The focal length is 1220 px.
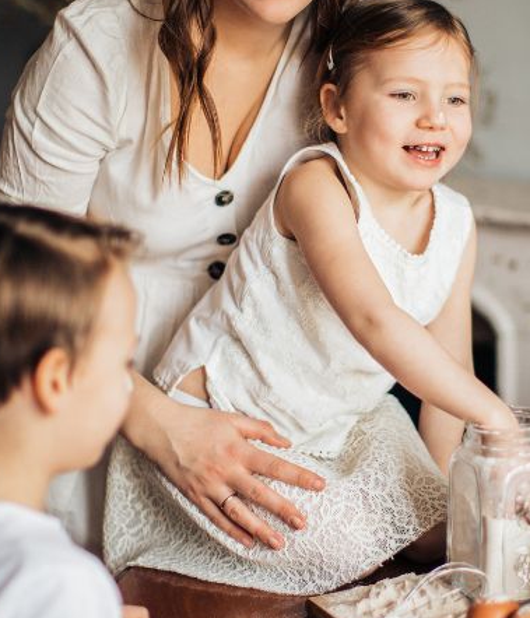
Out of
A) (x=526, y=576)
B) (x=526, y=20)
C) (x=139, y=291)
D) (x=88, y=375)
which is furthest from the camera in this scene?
(x=526, y=20)

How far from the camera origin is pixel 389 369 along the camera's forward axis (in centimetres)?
136

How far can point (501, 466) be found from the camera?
3.92 feet

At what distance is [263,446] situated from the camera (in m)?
1.47

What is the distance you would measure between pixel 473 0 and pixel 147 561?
178 centimetres

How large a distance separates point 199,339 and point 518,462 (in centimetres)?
51

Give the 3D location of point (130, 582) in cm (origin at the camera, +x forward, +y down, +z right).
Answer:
(135, 30, -15)

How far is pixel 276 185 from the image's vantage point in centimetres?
155

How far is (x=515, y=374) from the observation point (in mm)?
2525

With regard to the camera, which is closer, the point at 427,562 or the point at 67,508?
the point at 427,562

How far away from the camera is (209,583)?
134 centimetres

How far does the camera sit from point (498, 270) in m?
2.49

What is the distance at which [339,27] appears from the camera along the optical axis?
5.22ft

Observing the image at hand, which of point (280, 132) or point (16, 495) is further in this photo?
point (280, 132)

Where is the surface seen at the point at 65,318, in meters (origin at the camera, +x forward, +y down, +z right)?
(0.91, 0.01, -0.15)

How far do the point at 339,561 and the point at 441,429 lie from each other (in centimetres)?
34

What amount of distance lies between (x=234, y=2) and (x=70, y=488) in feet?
2.28

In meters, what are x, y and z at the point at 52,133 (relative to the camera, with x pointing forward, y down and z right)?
(1.61, -0.23, -0.28)

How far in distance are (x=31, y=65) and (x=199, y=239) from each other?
1.06 feet

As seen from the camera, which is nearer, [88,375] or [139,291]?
[88,375]

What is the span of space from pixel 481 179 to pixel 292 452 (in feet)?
4.98

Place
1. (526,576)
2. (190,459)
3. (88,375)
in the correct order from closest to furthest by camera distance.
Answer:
1. (88,375)
2. (526,576)
3. (190,459)

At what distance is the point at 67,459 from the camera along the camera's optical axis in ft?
3.11
